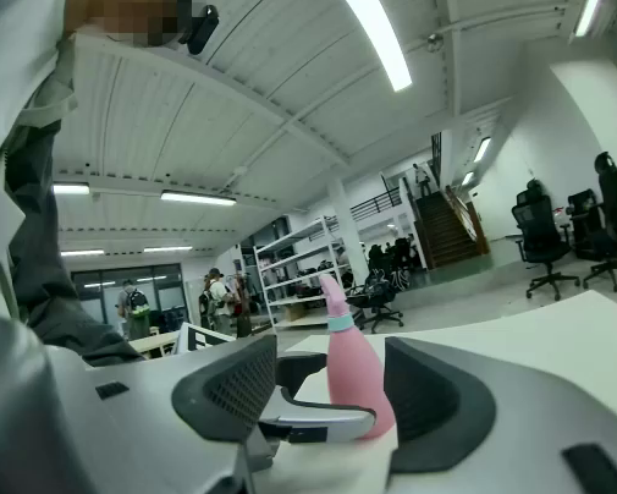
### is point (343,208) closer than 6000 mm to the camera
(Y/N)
Y

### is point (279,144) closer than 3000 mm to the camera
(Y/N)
Y

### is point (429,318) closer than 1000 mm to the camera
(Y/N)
N

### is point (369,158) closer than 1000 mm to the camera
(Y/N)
N

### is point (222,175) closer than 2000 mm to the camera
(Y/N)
N

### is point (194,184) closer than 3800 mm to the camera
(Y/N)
Y

